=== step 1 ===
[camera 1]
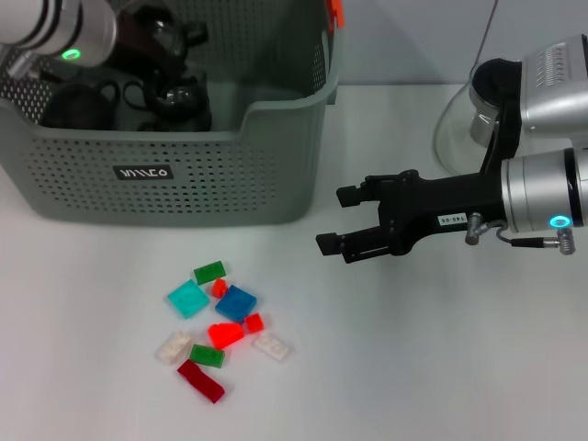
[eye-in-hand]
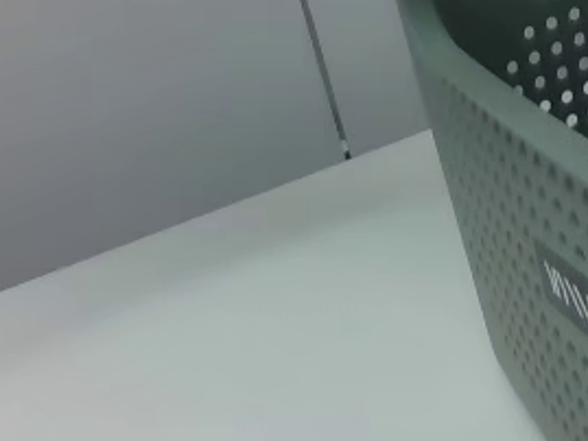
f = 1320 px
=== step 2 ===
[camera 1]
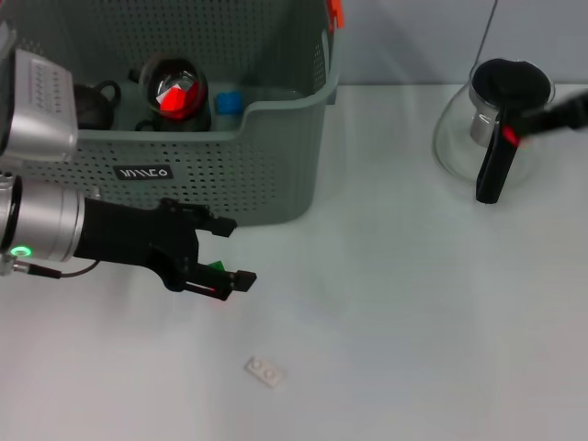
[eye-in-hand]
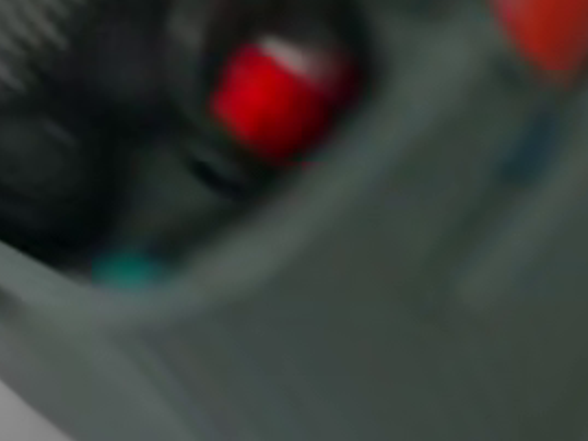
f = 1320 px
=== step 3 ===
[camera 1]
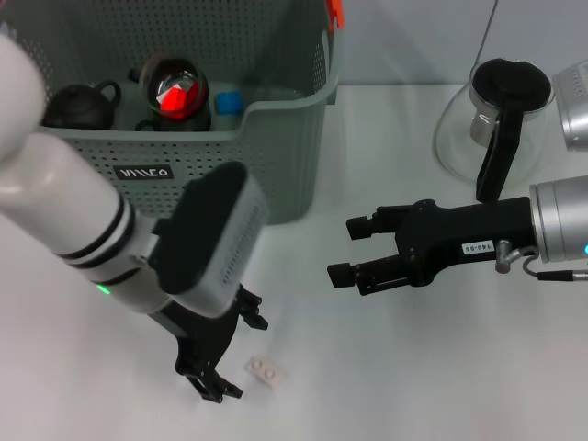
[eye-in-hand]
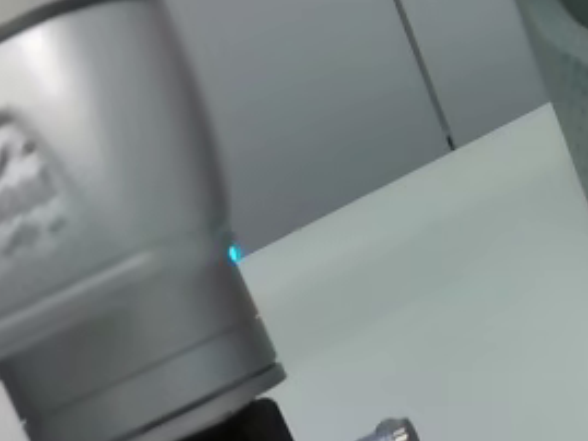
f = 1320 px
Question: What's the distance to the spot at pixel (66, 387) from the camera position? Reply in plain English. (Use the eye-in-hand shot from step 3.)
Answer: The estimated depth of the spot at pixel (66, 387) from the camera is 269 millimetres.

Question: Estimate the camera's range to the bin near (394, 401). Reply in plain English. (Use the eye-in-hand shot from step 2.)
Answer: From the lens, the bin near (394, 401) is about 369 millimetres away.

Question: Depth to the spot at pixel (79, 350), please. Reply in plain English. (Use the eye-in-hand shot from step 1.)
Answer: The camera sees the spot at pixel (79, 350) at a depth of 630 millimetres.

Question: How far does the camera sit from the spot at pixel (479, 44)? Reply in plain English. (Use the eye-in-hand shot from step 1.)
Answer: The depth of the spot at pixel (479, 44) is 490 millimetres.

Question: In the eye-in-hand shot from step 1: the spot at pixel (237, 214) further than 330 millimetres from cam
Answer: yes

